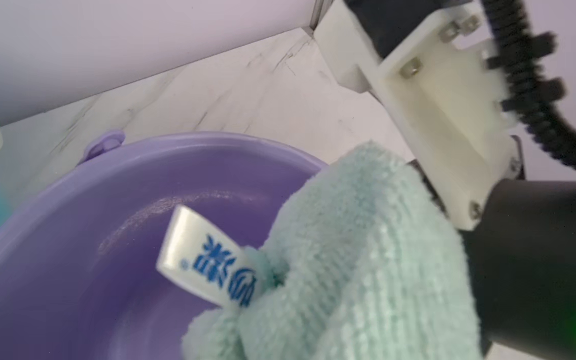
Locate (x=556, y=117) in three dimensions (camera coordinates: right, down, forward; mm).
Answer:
(82, -18, 101)

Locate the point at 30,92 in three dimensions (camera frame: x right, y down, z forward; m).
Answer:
(-0.348, -0.112, 0.472)

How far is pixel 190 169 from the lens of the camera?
0.612 feet

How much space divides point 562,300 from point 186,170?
0.542 feet

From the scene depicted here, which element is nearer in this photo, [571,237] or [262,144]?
[571,237]

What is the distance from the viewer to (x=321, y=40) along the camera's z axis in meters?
0.140

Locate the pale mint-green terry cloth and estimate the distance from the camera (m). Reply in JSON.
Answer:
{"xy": [365, 294], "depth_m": 0.058}

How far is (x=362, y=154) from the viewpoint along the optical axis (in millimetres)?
78

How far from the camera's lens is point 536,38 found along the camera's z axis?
0.313ft

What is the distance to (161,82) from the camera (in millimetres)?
568

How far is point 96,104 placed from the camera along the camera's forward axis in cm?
51.8

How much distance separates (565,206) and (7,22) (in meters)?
0.539

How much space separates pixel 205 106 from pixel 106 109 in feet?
0.468

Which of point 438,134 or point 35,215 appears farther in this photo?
point 35,215

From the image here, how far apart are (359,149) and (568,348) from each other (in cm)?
8.7

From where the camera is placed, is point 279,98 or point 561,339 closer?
point 561,339

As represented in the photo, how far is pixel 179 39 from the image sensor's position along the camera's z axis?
57.1cm

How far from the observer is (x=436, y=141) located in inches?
4.63
